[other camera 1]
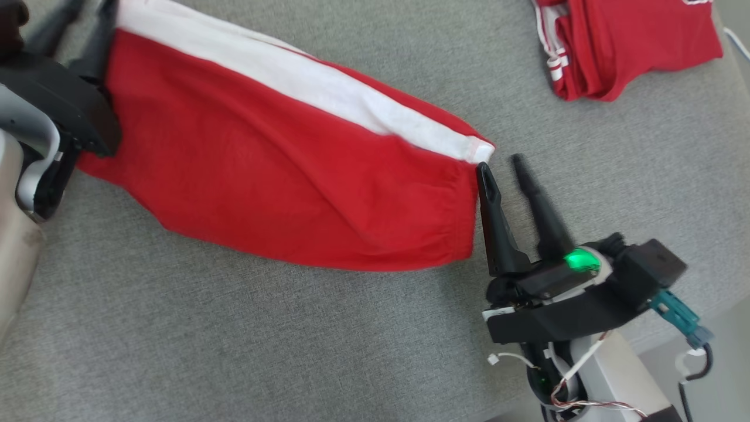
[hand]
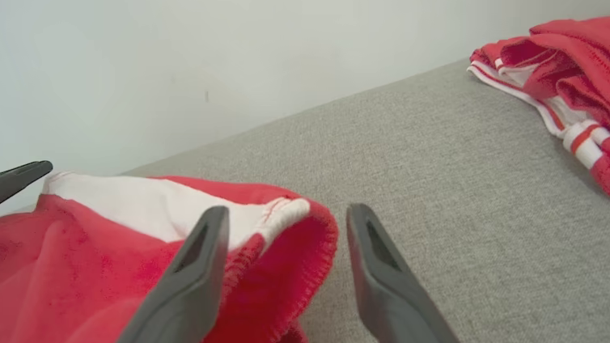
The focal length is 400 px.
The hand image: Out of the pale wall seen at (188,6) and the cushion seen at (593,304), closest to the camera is the cushion.
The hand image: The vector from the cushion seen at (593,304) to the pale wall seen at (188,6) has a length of 50.7 cm.
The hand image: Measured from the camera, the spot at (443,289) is 15.6 cm away.
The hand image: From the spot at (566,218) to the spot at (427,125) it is 11.5 cm.
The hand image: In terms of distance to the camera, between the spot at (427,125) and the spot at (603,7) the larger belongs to the spot at (603,7).
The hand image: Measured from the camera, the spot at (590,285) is 14.0 cm away.
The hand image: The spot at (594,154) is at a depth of 17.0 cm.
